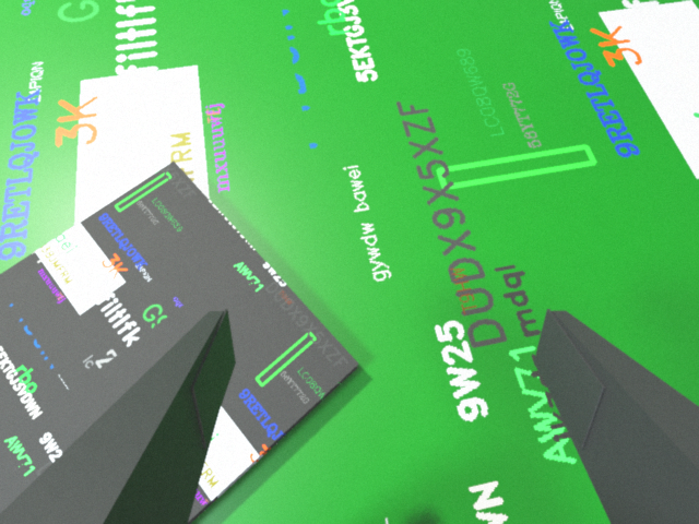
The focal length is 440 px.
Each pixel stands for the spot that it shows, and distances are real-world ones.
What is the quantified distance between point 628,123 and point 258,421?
277mm

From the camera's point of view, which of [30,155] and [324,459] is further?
[30,155]

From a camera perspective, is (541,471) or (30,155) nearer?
(541,471)

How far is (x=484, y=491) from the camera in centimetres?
19.5

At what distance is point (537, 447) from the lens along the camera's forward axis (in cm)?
20.2

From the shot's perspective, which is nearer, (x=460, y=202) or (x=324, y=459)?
(x=324, y=459)

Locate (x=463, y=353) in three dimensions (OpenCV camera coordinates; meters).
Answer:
(0.056, 0.045, 0.219)

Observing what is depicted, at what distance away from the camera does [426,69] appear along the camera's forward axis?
0.29 meters

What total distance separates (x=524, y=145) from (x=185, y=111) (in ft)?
0.69

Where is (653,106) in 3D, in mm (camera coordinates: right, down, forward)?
(194, -99, 282)

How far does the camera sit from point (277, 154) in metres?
0.26

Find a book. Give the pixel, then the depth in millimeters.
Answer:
[133, 313], 211 millimeters

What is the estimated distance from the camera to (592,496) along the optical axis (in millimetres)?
195

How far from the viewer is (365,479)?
196mm

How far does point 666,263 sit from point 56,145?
1.157 ft

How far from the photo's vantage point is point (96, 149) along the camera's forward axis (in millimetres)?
262

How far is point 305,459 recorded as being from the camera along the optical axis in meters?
0.20

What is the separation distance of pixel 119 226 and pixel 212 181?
2.16 inches
